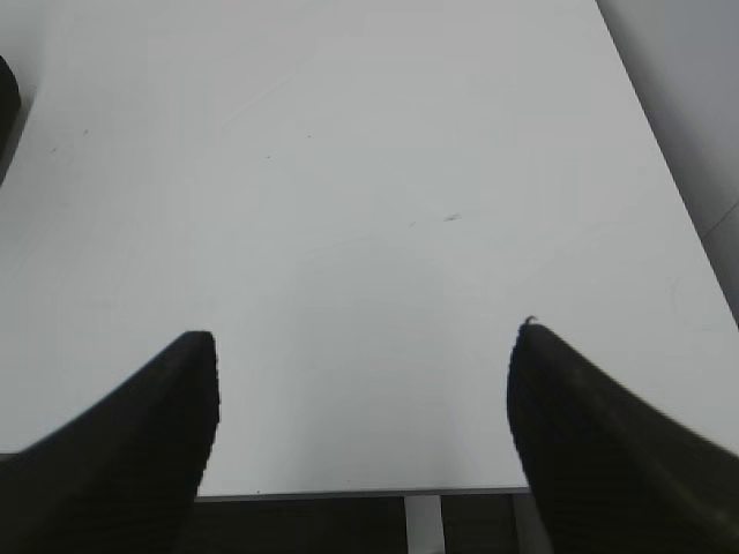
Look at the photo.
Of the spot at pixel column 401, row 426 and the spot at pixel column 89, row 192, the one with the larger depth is the spot at pixel column 89, row 192.
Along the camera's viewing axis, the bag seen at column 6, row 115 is forty-one centimetres out.
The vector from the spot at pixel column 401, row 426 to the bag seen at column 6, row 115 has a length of thirty-five centimetres.
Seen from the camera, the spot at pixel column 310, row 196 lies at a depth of forty-one centimetres.
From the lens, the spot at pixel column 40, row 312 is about thirty-five centimetres away.
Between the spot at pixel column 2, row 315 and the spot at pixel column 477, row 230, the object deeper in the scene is the spot at pixel column 477, row 230.
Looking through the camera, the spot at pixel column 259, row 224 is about forty centimetres away.
